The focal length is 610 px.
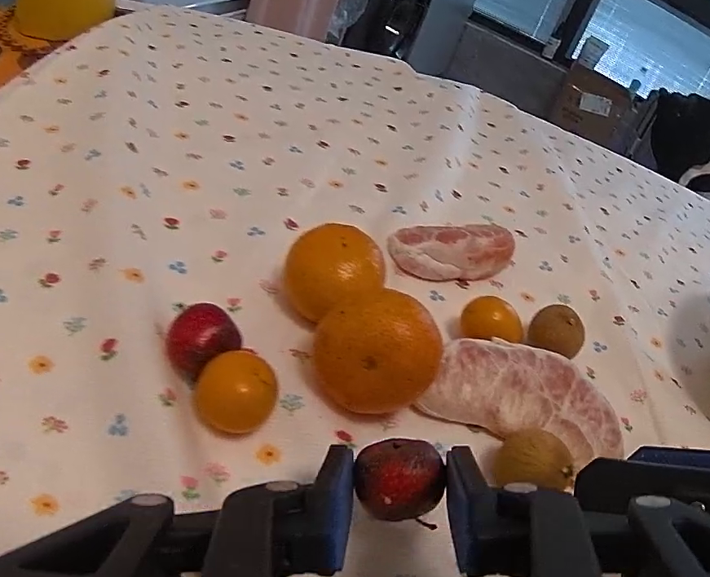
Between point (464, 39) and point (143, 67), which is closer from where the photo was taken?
point (143, 67)

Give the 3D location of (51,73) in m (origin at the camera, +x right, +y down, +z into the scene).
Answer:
(-0.175, -0.123, 0.302)

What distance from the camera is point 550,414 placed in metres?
0.22

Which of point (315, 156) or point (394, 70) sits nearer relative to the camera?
point (315, 156)

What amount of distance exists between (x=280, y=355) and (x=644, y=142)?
125.6cm

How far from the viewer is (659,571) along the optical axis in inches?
2.75

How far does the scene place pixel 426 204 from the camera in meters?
0.33

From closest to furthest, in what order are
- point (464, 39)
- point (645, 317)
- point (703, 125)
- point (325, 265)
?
point (325, 265)
point (645, 317)
point (703, 125)
point (464, 39)

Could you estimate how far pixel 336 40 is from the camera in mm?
1513

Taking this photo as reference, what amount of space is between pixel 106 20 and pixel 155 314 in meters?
0.31

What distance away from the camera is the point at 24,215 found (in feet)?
0.74

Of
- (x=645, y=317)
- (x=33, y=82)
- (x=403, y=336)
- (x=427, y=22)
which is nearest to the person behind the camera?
(x=403, y=336)

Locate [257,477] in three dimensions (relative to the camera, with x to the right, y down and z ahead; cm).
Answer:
(-3.0, 5.6, 17.6)

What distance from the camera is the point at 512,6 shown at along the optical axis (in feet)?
8.55

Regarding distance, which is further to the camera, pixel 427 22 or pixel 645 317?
pixel 427 22

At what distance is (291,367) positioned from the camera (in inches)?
8.36

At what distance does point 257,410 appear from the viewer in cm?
18.0

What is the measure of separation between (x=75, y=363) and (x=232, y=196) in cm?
12.7

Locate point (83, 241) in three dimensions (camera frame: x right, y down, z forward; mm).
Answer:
(-105, -19, 219)

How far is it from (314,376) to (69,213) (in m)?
0.12

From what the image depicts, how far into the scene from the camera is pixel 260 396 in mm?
181

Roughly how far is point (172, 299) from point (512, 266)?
181 mm

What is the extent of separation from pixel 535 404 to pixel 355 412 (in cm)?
7.0
